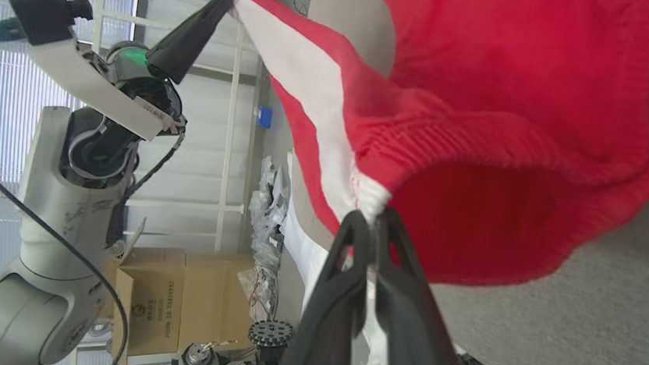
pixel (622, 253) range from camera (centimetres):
14.5
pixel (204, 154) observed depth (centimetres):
245.3
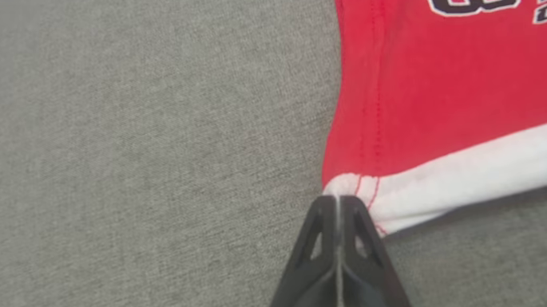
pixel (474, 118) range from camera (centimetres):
10.8
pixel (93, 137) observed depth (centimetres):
18.7
